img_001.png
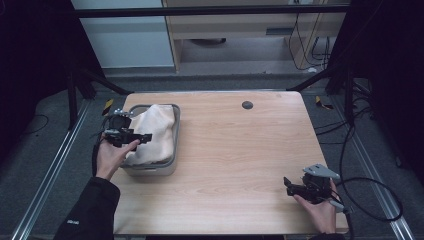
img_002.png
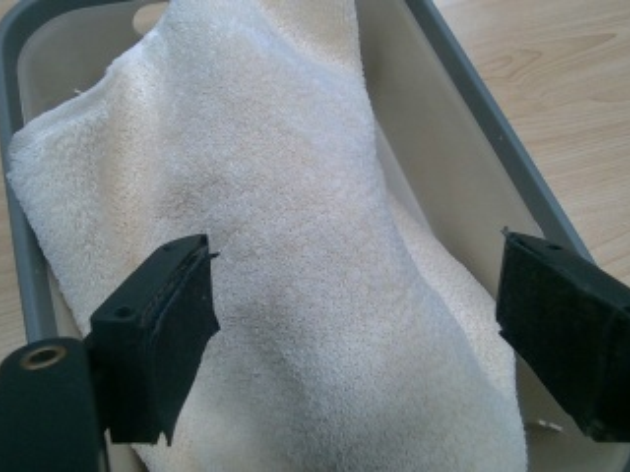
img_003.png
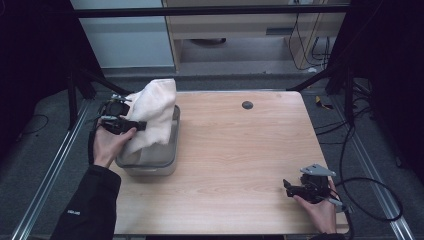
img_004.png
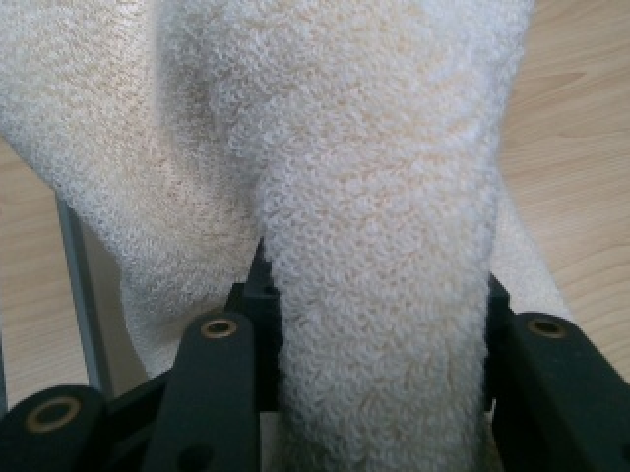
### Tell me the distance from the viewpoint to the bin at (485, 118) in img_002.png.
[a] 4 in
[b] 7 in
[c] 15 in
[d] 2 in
b

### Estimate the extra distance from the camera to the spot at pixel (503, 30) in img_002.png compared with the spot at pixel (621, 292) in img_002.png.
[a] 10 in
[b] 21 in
a

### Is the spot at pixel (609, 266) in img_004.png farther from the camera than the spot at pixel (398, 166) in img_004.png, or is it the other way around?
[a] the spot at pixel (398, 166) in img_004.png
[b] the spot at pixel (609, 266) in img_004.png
b

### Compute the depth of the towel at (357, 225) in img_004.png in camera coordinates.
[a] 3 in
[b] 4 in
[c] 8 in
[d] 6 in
a

